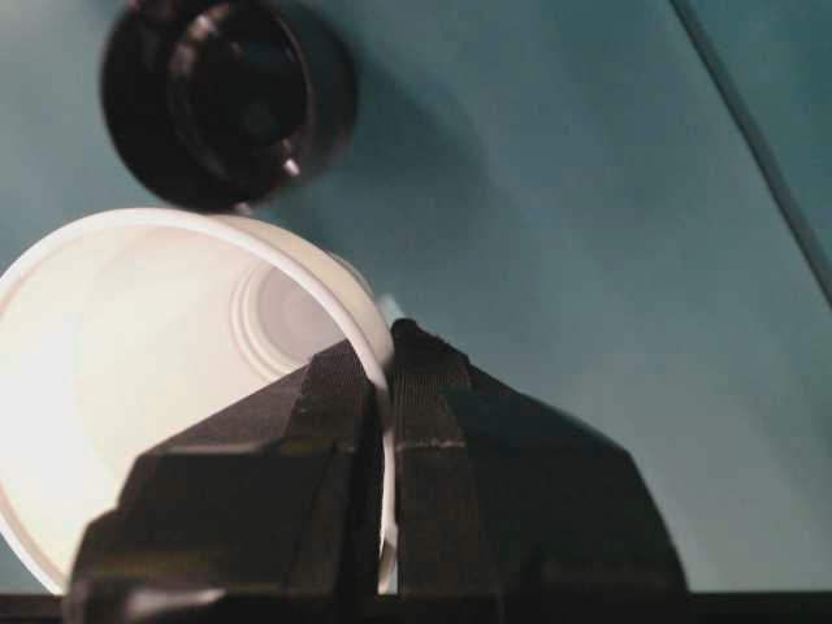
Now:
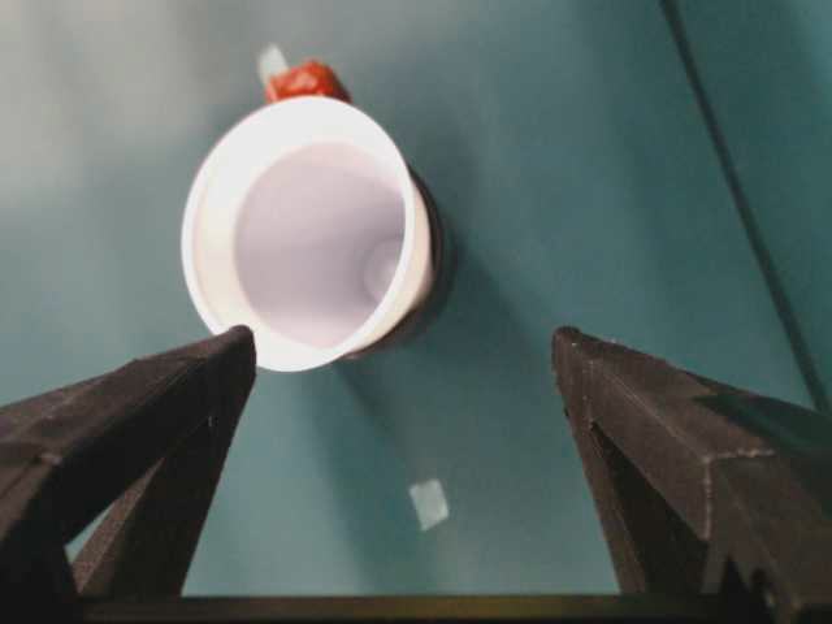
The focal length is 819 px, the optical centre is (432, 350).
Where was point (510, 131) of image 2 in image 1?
out of view
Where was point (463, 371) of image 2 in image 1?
[401, 201]
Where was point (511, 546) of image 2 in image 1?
[482, 359]
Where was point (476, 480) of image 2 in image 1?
[436, 304]
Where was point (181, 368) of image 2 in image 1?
on the gripper
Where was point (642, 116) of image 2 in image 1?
out of view
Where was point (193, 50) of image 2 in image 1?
out of view
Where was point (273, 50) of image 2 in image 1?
out of view
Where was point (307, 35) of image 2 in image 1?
out of view
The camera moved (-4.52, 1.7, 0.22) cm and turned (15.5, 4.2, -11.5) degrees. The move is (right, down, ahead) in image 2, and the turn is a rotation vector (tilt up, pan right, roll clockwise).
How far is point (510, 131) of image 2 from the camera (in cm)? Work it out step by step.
In image 1: out of view, so can't triangulate
Estimated depth ~ 32.4 cm
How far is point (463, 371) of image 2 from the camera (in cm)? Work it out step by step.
In image 1: (401, 201)
Lens distortion: small
With the camera's turn undone = (401, 201) rotated by (-15.5, -4.2, 11.5) degrees = (349, 414)
Disparity in x = 349 - 463 = -114 px
Pixels from centre = 349 - 432 = -83 px
Depth = (focal length * move right - pixels from centre * move ahead) / disparity = (819 * (-4.52) - (-83) * 0.22) / (-114) = (-3701.88 - (-18.26)) / (-114) = -3683.62 / (-114) = 32.3 cm
